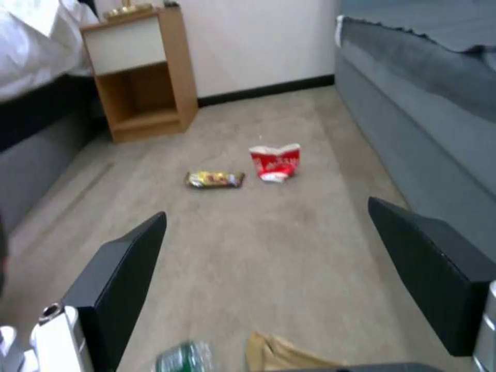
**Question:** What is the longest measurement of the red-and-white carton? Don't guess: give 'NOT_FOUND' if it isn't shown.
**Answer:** 0.147 meters.

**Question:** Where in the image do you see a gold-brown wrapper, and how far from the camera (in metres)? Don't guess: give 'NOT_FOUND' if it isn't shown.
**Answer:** (215, 180), 0.858 meters

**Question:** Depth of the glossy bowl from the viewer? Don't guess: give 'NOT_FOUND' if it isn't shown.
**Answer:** NOT_FOUND

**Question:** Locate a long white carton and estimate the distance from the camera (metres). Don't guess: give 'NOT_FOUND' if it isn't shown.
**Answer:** NOT_FOUND

